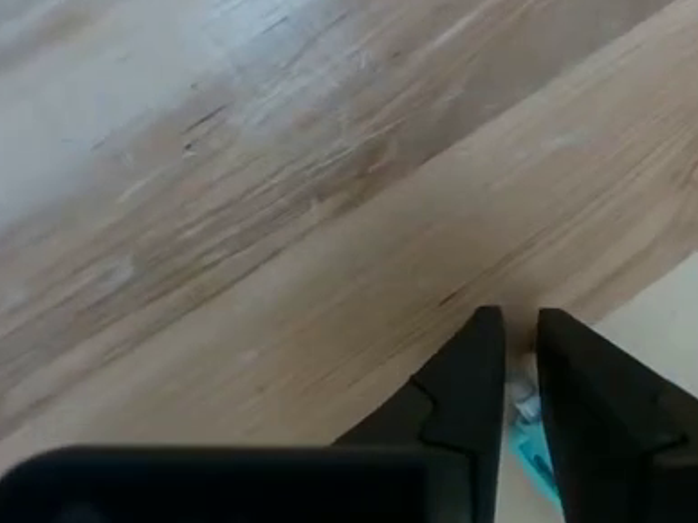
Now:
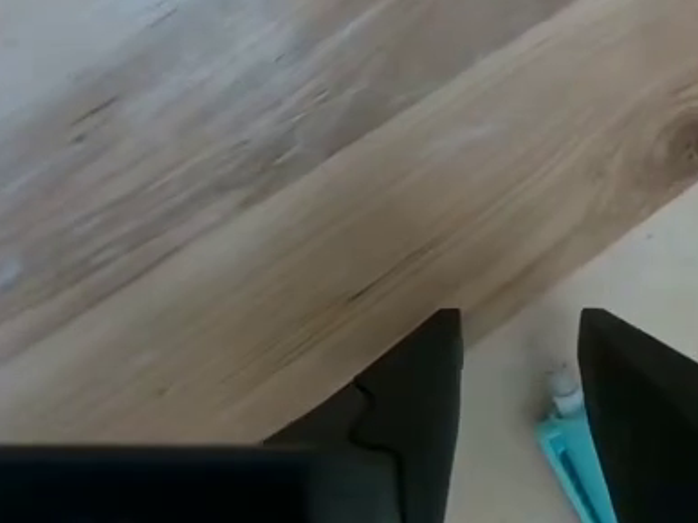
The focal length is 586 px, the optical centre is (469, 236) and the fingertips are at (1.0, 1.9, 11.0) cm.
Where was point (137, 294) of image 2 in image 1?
[242, 295]
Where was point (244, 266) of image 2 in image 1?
[341, 268]
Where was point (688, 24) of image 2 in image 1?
out of view
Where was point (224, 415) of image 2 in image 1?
[318, 414]
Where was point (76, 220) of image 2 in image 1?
[187, 224]
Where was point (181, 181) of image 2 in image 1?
[283, 186]
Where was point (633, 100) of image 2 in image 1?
out of view
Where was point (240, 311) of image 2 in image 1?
[337, 312]
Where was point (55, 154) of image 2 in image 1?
[167, 161]
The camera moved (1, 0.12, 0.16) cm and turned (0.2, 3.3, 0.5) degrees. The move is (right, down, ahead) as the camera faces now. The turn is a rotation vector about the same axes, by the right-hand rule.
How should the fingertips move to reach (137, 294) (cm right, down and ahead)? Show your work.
Match in image 1: (242, 295)
Lens distortion: small
Corrected for the turn = (242, 295) rotated by (-0.2, -3.3, -0.5) degrees = (203, 301)
Parallax in x = 203 - 137 = 66 px
Pixels from centre = 203 - 469 = -266 px
Depth = (focal length × move right - pixels from centre × move ahead) / parallax = (586 × 1 - (-266) × 0.16) / 66 = (586 - (-42.56)) / 66 = 628.56 / 66 = 9.5 cm
Right of the camera = (x - centre x) × depth / focal length = (137 - 469) × 9.5 / 586 = -5.4 cm
Down from the camera = (y - centre y) × depth / focal length = (294 - 236) × 9.5 / 586 = 0.9 cm
From the fingertips = (right, down, depth) - fingertips = (-5.4, 0.9, 9.5) - (1.0, 1.9, 11.0) = (-6.4, -1.0, -1.5) cm
If I closed now, would that point be between the fingertips? no
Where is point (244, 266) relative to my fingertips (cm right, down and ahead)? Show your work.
Match in image 1: (341, 268)
Lens distortion: small
Corrected for the turn = (341, 268) rotated by (-0.2, -3.3, -0.5) degrees = (305, 272)
Parallax in x = 305 - 244 = 61 px
Pixels from centre = 305 - 469 = -164 px
Depth = (focal length × move right - pixels from centre × move ahead) / parallax = (586 × 1 - (-164) × 0.16) / 61 = (586 - (-26.24)) / 61 = 612.24 / 61 = 10.0 cm
Right of the camera = (x - centre x) × depth / focal length = (244 - 469) × 10.0 / 586 = -3.8 cm
Down from the camera = (y - centre y) × depth / focal length = (266 - 236) × 10.0 / 586 = 0.5 cm
From the fingertips = (right, down, depth) - fingertips = (-3.8, 0.5, 10.0) - (1.0, 1.9, 11.0) = (-4.8, -1.4, -1.0) cm
If I closed now, would that point be between the fingertips? maybe
